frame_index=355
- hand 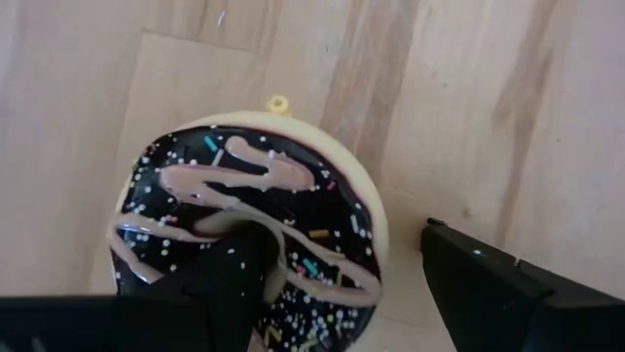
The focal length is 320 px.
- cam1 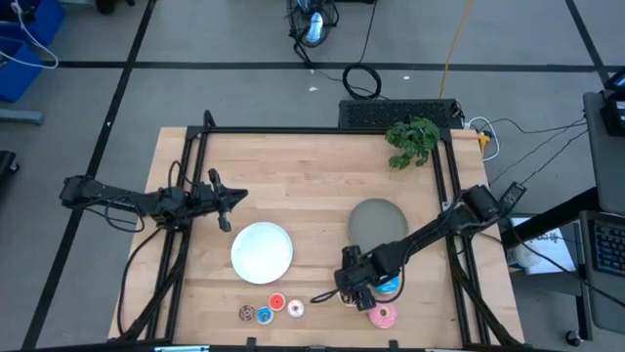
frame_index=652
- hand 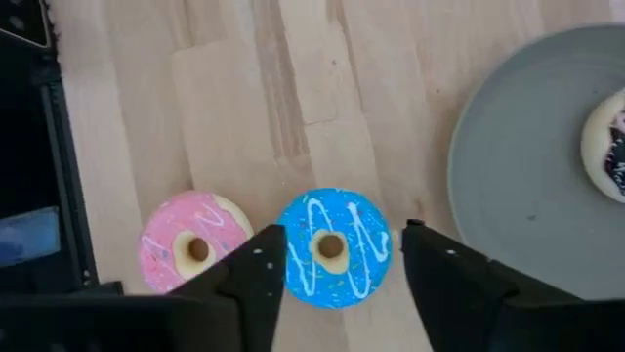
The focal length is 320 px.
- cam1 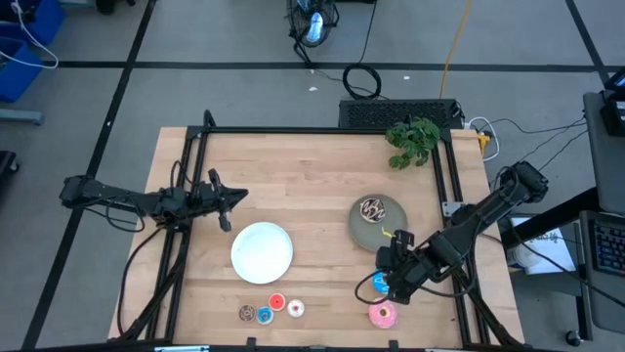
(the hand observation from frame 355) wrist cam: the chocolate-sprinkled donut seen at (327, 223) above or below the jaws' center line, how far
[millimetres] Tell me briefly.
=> Target offset 16 mm up.
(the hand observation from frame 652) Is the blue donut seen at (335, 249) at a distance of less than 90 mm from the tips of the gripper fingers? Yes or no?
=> No
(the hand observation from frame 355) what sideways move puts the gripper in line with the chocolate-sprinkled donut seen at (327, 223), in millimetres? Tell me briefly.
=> Just about 7 mm left.
